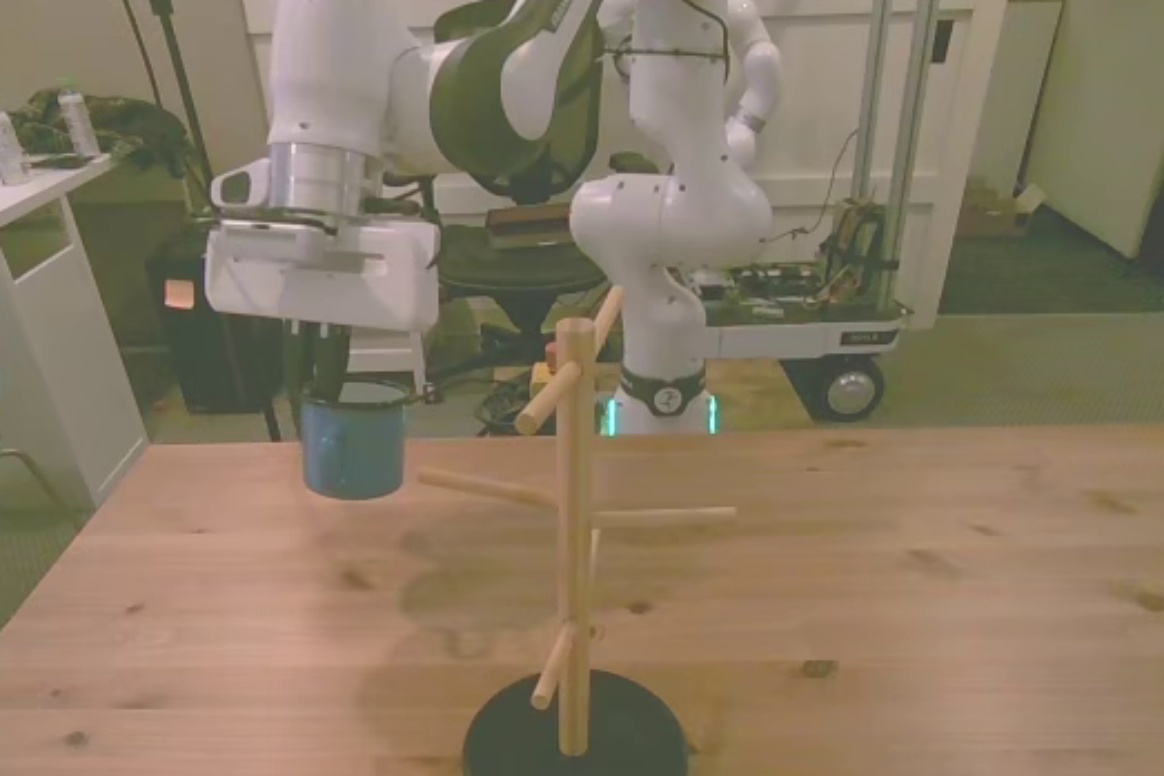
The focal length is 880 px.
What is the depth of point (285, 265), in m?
0.679
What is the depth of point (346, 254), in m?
0.660
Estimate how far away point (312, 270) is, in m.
0.670
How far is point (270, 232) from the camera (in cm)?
67.8
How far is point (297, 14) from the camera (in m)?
0.618
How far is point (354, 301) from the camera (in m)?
0.659
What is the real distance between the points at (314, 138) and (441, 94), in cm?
9.7
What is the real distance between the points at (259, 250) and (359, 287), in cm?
9.9
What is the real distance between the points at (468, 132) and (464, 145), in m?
0.011
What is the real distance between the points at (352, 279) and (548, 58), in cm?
22.4
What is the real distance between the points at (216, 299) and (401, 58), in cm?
23.9
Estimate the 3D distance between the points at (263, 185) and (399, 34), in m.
0.164
